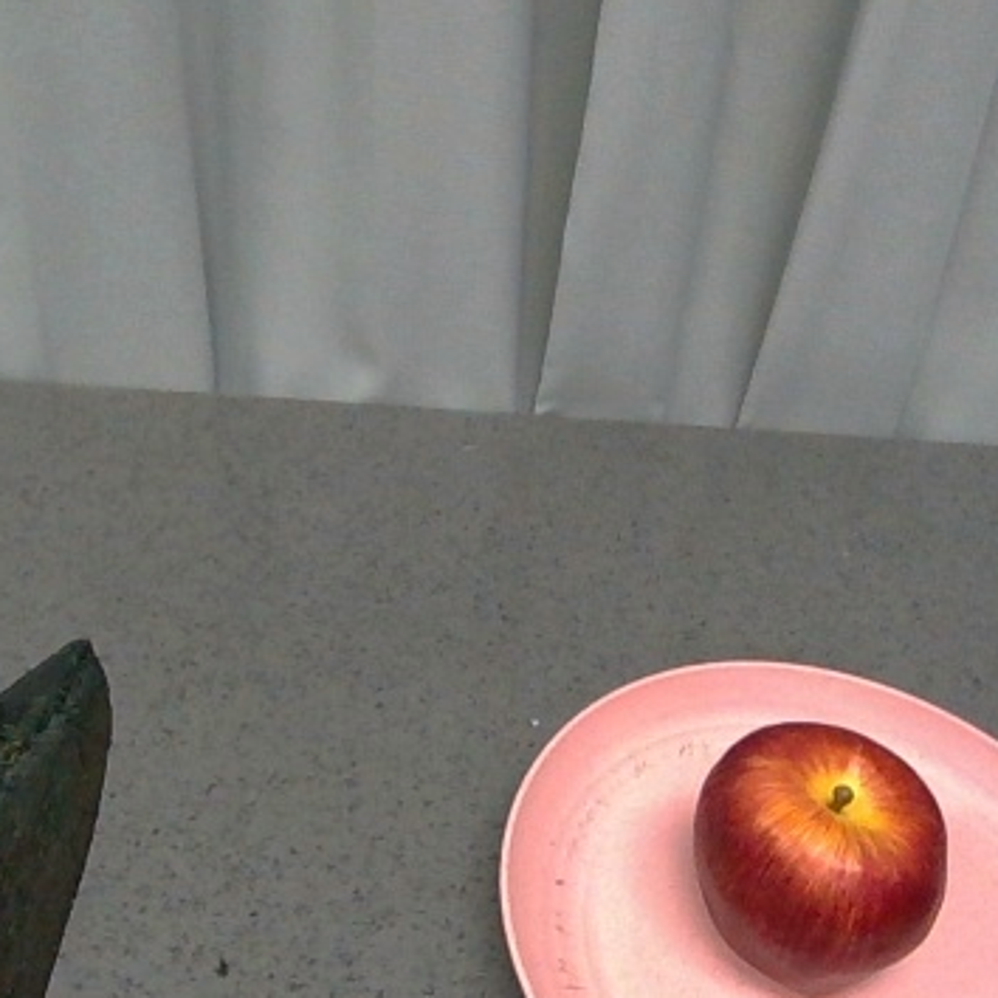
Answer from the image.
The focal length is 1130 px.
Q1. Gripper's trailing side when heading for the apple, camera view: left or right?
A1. Left

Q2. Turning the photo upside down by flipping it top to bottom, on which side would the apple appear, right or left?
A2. Right

